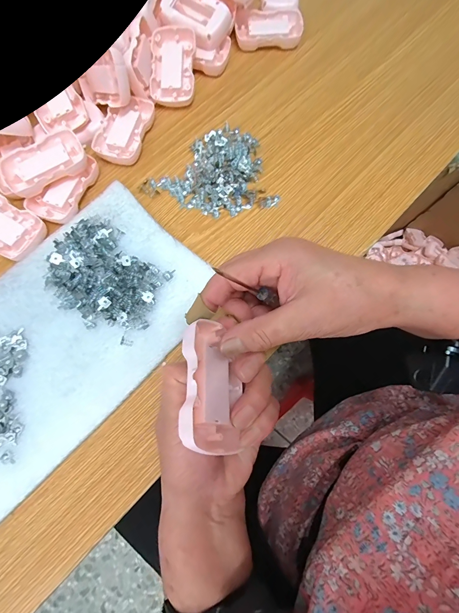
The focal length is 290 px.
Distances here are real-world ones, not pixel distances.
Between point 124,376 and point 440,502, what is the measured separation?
26.0 cm

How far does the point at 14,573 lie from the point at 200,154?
17.50 inches

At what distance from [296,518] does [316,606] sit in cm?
9.7

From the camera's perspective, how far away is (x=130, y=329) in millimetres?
281

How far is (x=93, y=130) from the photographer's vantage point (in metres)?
0.34

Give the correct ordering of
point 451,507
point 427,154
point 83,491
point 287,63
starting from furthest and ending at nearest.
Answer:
point 287,63
point 427,154
point 83,491
point 451,507

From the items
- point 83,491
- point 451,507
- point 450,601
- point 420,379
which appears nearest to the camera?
point 450,601

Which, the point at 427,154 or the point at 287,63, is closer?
the point at 427,154

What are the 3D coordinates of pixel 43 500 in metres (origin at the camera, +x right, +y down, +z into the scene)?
(-0.165, 0.172, 0.255)

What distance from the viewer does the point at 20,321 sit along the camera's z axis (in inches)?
11.46

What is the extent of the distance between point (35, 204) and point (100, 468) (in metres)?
0.29

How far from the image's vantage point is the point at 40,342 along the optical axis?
11.27 inches

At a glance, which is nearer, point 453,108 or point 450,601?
point 450,601

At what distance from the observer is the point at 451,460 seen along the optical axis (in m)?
0.20

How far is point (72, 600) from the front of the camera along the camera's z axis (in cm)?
88.6

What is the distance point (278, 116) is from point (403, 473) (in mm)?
398

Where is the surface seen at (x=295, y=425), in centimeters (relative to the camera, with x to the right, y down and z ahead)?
(22.0, 39.9, 96.6)

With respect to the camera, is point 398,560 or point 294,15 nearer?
point 398,560

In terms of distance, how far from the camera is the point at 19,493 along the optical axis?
252 millimetres

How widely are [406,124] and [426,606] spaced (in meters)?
0.45

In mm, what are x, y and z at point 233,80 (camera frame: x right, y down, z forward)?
(5, -296, 378)

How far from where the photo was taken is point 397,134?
0.35 metres

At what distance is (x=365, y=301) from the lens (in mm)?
180
